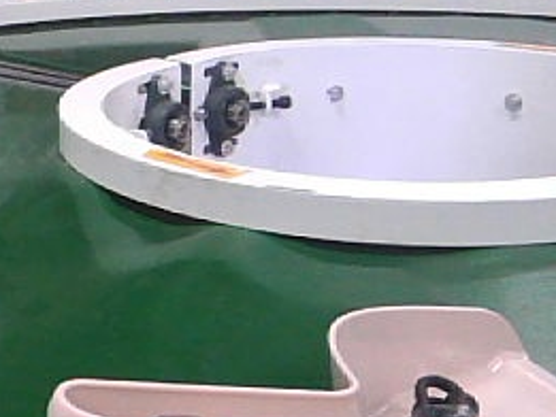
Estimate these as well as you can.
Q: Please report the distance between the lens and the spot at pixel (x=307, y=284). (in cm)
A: 64.3 cm
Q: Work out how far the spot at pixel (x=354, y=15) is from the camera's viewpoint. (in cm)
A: 173.1 cm
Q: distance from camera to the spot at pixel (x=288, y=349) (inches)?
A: 22.0 in
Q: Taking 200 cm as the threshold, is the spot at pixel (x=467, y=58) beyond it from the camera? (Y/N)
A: N
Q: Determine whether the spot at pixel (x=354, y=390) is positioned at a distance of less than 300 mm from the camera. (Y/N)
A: N
